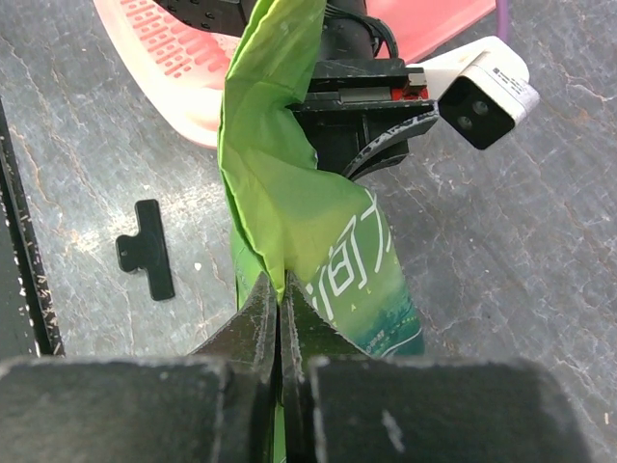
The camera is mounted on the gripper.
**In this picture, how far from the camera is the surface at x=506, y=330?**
40.0 cm.

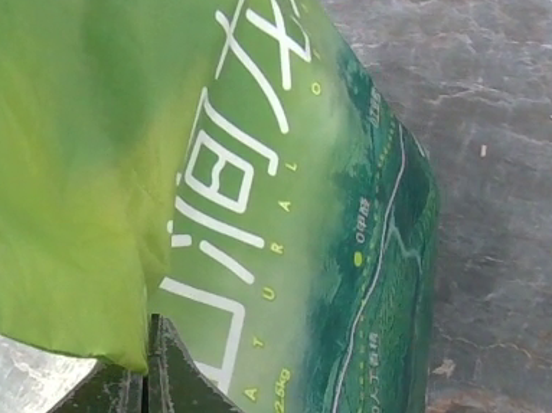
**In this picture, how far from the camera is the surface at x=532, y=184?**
35.4 cm.

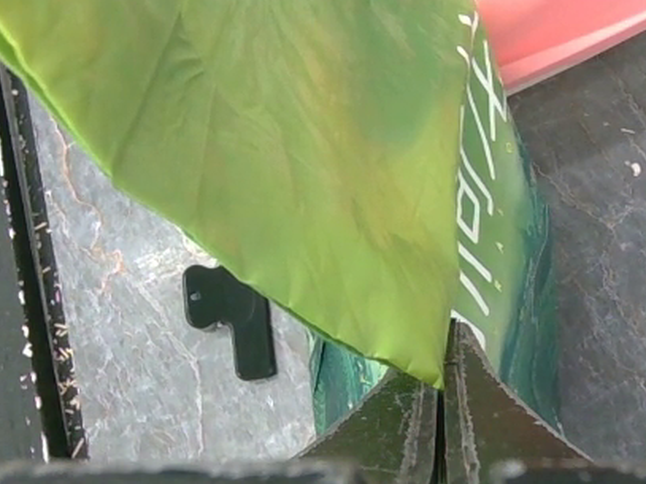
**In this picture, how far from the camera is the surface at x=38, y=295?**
45.6 cm.

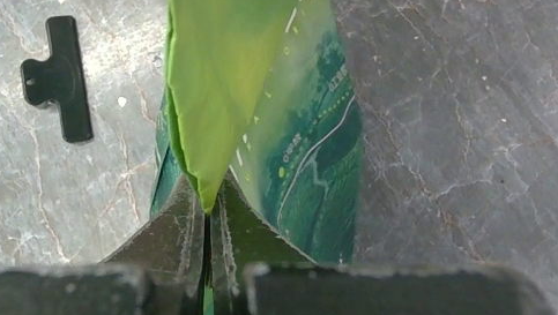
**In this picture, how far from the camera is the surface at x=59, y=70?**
36.6 cm.

